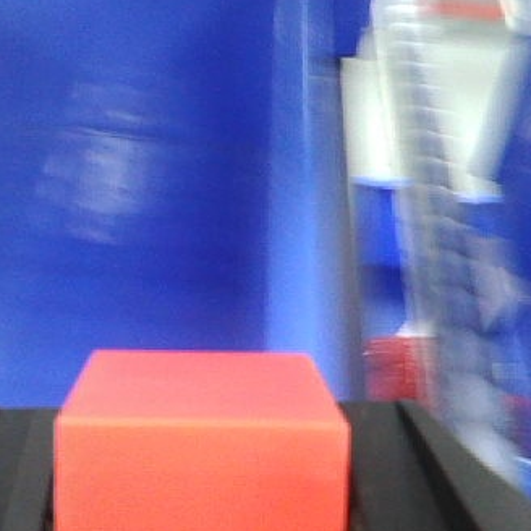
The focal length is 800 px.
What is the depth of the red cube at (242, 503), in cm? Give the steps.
Actual size ≈ 3.3 cm
Endpoints: (54, 503), (347, 503)
Apparent size = 347 - 54 = 293 px
Depth = focal length · actual size / apparent size = 800 · 3.3 / 293 = 9.0 cm
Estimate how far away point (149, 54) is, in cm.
59.2
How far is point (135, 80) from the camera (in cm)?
60.7
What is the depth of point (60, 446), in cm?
9.0
